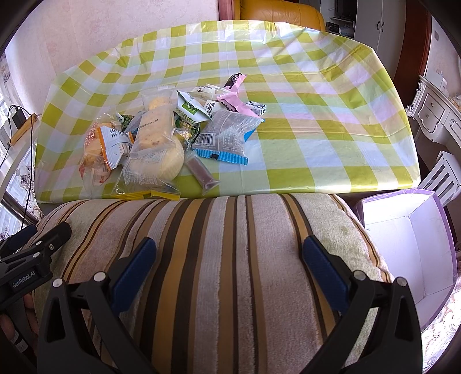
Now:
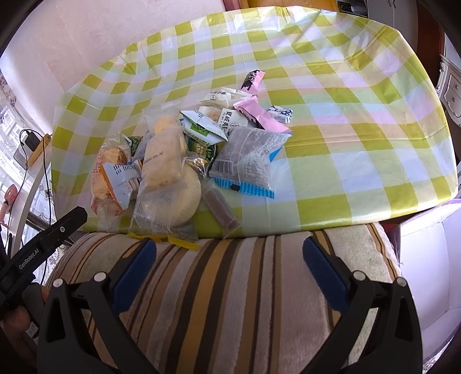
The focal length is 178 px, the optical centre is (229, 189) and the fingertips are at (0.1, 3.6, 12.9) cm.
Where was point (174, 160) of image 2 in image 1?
[167, 126]
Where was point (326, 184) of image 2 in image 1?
[291, 160]
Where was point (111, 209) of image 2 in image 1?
[97, 174]
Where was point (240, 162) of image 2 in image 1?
[220, 134]
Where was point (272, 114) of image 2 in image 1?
[248, 107]
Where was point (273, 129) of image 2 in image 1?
[249, 114]
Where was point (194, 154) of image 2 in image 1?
[181, 129]
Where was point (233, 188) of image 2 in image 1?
[212, 157]
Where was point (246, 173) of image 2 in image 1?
[225, 142]
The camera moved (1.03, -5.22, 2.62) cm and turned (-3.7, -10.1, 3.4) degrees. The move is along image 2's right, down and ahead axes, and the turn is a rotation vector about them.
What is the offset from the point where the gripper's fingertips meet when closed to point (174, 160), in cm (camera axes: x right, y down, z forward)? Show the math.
Same point in image 1: (167, 126)
Lens distortion: too large to triangulate
Estimated depth ≈ 15.8 cm
Right of the camera ≈ -5.1 cm
Down from the camera ≈ -2.7 cm
Offset = (right, down, depth) − fingertips = (-5.1, -2.7, 15.8) − (0.1, 3.6, 12.9) = (-5.2, -6.3, 2.9) cm
Would closing now pinch that exact spot? no
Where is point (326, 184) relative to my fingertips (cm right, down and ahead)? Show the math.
Same point in image 1: (291, 160)
Lens distortion: noticeable, but triangulation still works here
Without the rotation = (291, 160) rotated by (3.7, 10.1, -3.4) degrees = (328, 140)
Disparity in y = 140 − 184 = -44 px
Pixels from centre = 140 − 189 = -49 px
Depth = (focal length × move down − pixels from centre × move ahead) ÷ disparity = (178 × (-5.22) − (-49) × 2.62) ÷ (-44) = (-929.16 − (-128.38)) ÷ (-44) = -800.78 ÷ (-44) = 18.2 cm
Right of the camera ≈ 11.0 cm
Down from the camera ≈ -0.6 cm
Offset = (right, down, depth) − fingertips = (11.0, -0.6, 18.2) − (0.1, 3.6, 12.9) = (10.9, -4.2, 5.3) cm
Would closing now pinch that exact spot? no
